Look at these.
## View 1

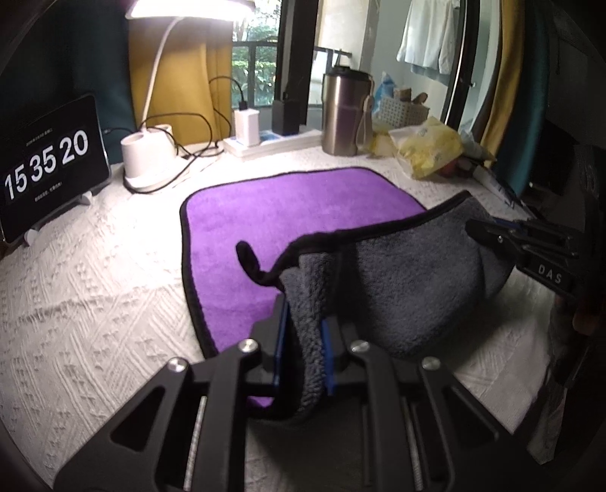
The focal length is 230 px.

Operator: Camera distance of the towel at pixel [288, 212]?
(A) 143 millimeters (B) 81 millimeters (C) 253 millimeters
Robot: (C) 253 millimeters
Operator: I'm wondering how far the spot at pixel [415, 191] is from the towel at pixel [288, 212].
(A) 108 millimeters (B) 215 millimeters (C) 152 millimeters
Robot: (B) 215 millimeters
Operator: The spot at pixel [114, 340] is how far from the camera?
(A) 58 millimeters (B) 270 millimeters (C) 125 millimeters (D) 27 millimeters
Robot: (C) 125 millimeters
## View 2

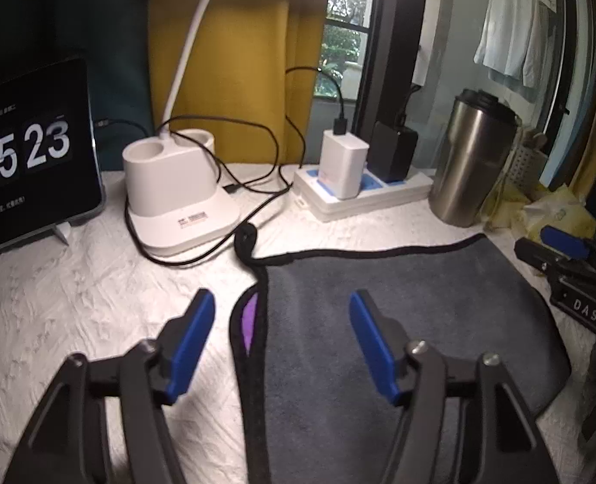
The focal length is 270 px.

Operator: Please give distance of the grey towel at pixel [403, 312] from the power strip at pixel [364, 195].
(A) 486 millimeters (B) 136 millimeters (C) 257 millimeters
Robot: (B) 136 millimeters
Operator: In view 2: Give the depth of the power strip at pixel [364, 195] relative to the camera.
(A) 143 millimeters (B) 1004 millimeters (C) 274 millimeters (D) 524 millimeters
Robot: (C) 274 millimeters
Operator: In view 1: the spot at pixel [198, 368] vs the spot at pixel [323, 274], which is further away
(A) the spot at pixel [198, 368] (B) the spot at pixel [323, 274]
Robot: (B) the spot at pixel [323, 274]
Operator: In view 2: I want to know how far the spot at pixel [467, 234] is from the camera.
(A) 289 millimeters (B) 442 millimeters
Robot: (A) 289 millimeters
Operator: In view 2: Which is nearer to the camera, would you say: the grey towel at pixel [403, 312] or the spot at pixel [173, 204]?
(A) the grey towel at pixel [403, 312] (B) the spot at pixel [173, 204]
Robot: (A) the grey towel at pixel [403, 312]
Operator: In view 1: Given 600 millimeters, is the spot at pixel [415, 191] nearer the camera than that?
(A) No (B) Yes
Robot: (B) Yes
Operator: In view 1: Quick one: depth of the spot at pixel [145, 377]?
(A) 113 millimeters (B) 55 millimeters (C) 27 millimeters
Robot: (A) 113 millimeters
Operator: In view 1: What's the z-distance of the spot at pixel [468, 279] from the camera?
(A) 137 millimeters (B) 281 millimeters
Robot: (A) 137 millimeters
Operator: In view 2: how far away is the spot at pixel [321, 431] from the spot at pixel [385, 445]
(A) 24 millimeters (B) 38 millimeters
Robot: (B) 38 millimeters
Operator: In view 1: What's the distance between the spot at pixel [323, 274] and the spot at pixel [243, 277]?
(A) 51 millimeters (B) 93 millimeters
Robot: (B) 93 millimeters
